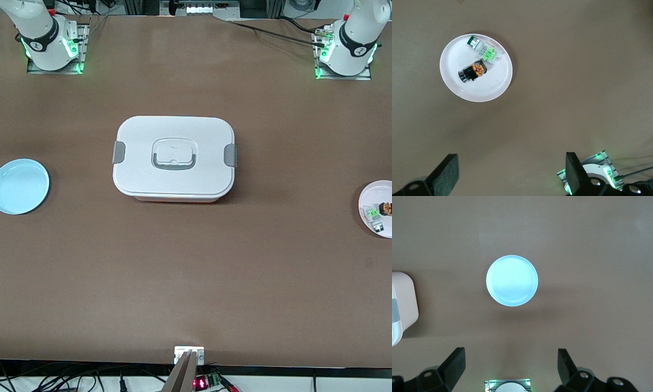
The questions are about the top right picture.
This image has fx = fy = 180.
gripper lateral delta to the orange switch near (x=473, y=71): Left 11.9 centimeters.
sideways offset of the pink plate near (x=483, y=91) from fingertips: Left 10.7 centimeters.
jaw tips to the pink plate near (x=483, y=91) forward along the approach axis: 34.9 centimeters.
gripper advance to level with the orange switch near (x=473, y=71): 29.9 centimeters.
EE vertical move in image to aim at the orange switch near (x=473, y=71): Up.
